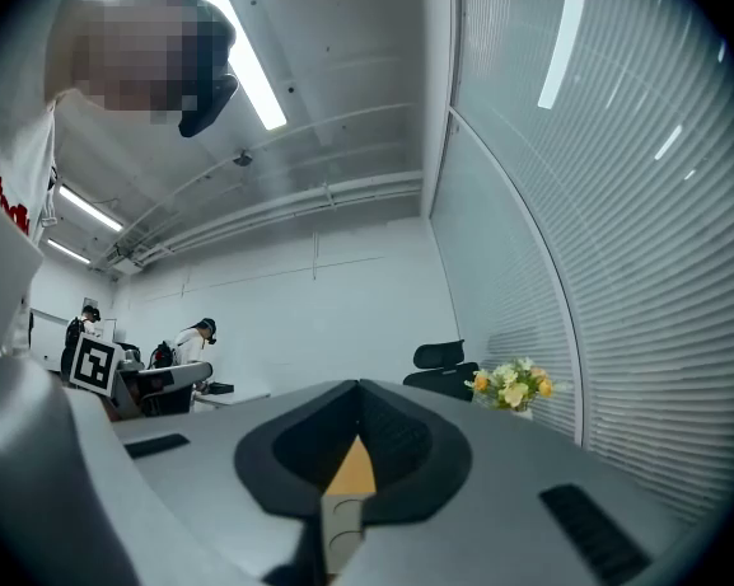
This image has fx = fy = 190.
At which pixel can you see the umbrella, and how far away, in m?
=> I don't see the umbrella anywhere in the frame.
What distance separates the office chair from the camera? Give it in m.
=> 1.07 m.
